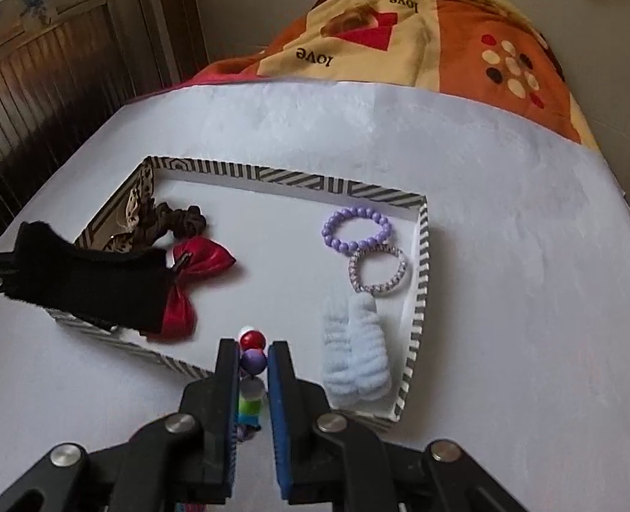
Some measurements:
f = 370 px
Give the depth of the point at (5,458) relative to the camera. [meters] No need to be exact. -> Its depth is about 0.20 meters.
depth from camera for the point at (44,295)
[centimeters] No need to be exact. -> I'd say 17 centimeters.
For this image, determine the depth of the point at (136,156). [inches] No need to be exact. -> Somewhere near 18 inches.
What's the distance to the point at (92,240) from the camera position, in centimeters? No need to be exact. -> It's 34 centimeters away.
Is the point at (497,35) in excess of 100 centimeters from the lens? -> nope
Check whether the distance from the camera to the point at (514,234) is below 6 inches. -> nope
